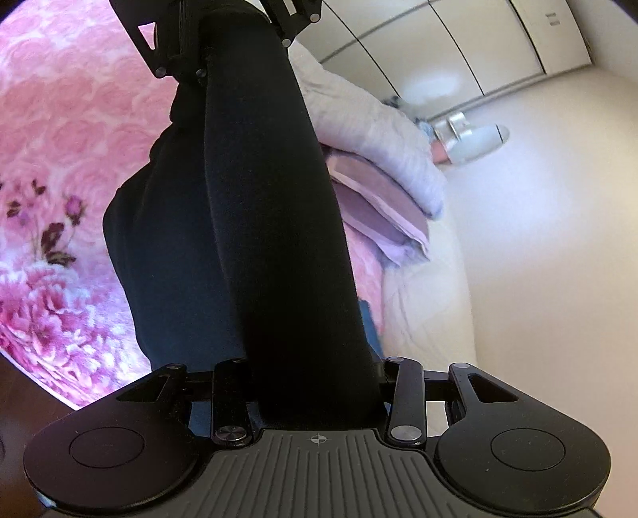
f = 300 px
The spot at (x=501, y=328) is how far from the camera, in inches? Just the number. 29.7
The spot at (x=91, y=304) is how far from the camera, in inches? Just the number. 14.5
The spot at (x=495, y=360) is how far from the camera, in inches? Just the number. 28.0
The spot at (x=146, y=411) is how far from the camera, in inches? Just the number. 2.3
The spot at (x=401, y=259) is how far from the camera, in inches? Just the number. 42.7
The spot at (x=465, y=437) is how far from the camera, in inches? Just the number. 2.1
